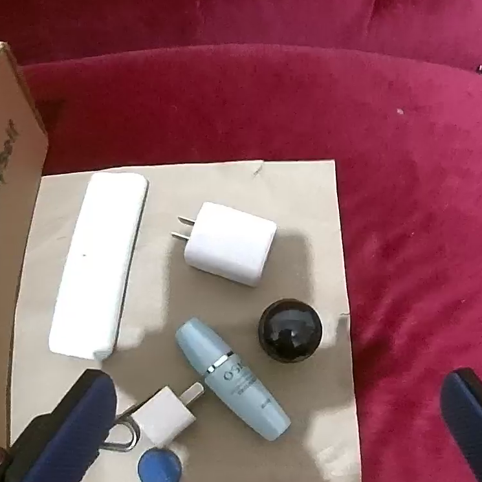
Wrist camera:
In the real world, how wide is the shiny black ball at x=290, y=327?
3.6cm
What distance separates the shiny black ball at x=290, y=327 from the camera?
22.3cm
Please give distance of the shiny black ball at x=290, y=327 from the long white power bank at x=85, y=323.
13.0cm
